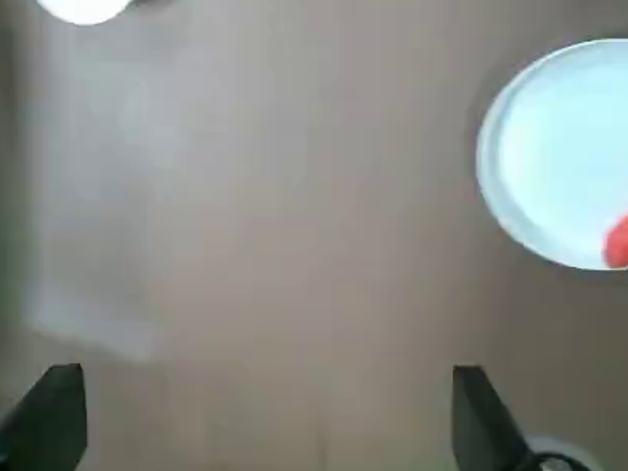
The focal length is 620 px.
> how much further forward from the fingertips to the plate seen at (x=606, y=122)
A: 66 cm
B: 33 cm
B
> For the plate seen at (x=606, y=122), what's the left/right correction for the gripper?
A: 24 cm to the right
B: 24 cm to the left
A
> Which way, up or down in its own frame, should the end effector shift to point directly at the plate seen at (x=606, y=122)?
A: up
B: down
A
